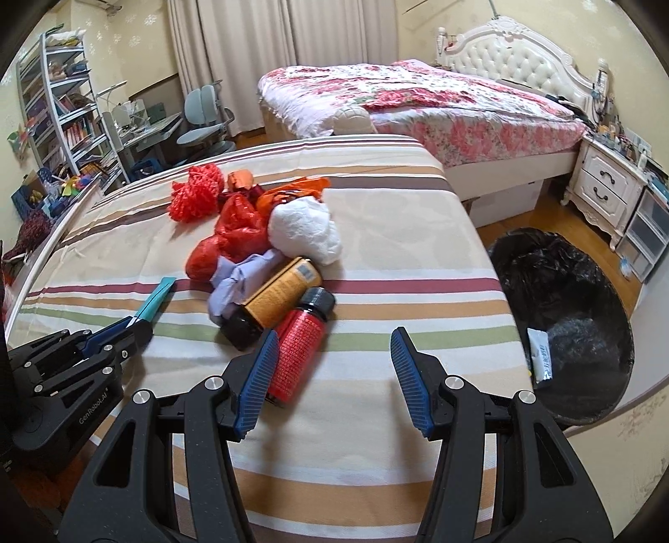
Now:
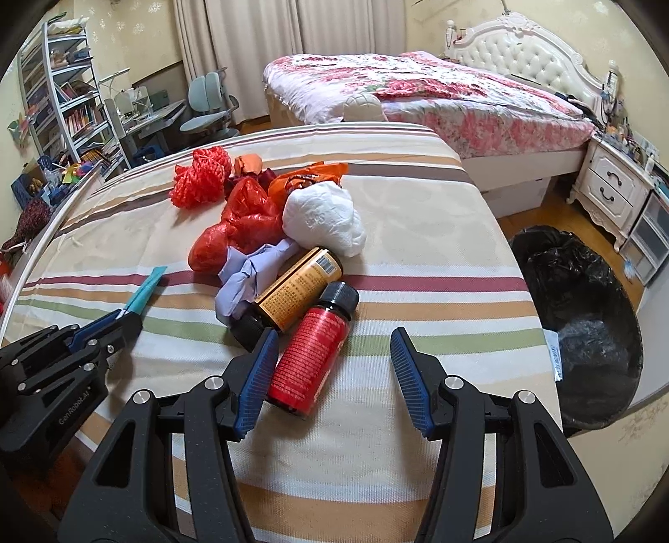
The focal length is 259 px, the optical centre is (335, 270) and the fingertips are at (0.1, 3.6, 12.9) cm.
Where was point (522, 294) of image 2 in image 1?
[494, 294]
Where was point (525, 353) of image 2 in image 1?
[497, 348]
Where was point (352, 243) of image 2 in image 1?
[328, 252]
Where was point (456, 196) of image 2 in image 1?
[433, 204]
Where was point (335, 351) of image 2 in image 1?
[313, 347]
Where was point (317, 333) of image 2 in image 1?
[297, 332]
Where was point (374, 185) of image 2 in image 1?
[354, 197]
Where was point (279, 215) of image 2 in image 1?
[265, 228]
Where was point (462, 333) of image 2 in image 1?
[434, 330]
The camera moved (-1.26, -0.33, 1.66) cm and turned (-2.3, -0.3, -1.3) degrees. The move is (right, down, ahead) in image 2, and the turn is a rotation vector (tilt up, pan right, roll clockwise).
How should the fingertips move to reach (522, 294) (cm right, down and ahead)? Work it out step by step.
In image 1: (494, 294)
Lens distortion: too large to triangulate
Depth by eye ≈ 14.0 cm
Right of the camera ≈ 12.5 cm
Down from the camera ≈ 1.7 cm
Offset = (right, down, depth) - fingertips = (12.5, 1.7, 14.0) - (0.1, 3.6, 12.9) = (12.4, -1.9, 1.1) cm
Between the fingers? no
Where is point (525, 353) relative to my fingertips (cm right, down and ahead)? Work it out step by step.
In image 1: (497, 348)
Lens distortion: too large to triangulate
Depth by eye ≈ 11.4 cm
Right of the camera ≈ 11.0 cm
Down from the camera ≈ 4.8 cm
Offset = (right, down, depth) - fingertips = (11.0, 4.8, 11.4) - (0.1, 3.6, 12.9) = (10.9, 1.2, -1.5) cm
Between the fingers? no
